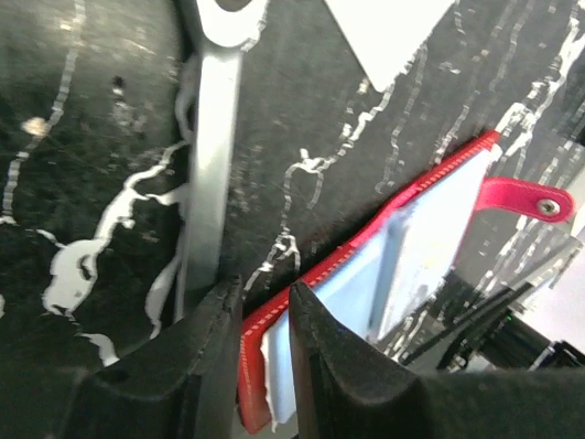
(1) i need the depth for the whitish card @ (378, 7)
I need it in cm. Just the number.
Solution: 13
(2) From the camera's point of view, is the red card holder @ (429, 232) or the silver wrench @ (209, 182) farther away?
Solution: red card holder
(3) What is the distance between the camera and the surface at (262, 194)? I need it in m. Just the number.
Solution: 0.14
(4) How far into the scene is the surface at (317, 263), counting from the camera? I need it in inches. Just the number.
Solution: 7
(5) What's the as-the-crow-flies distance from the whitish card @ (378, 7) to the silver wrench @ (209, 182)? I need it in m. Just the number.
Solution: 0.06
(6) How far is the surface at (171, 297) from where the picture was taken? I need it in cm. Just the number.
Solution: 13
